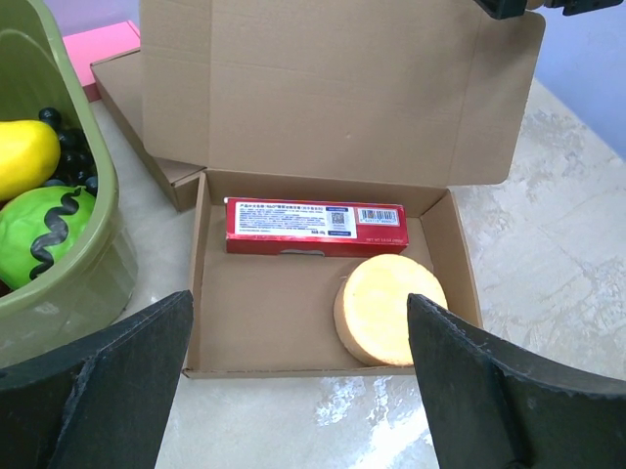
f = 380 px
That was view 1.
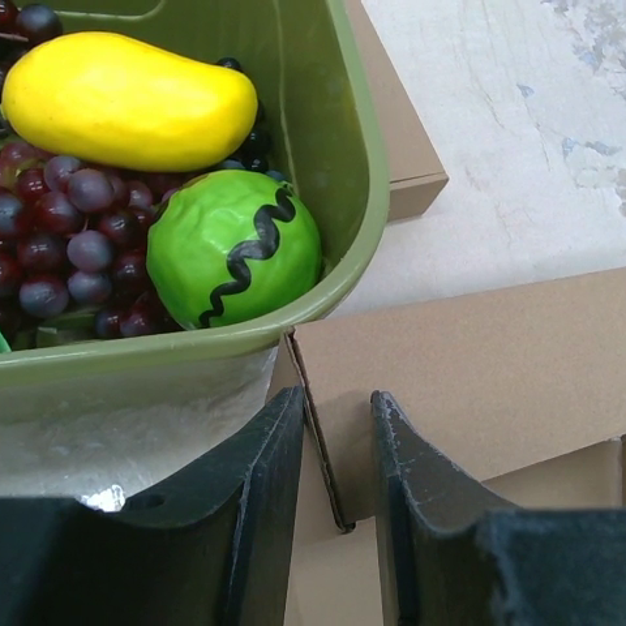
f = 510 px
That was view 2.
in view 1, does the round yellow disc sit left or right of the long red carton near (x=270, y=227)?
right
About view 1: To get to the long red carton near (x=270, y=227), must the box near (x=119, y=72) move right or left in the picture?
right
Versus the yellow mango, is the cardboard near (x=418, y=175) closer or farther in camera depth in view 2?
farther
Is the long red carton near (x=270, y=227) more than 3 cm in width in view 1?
Yep
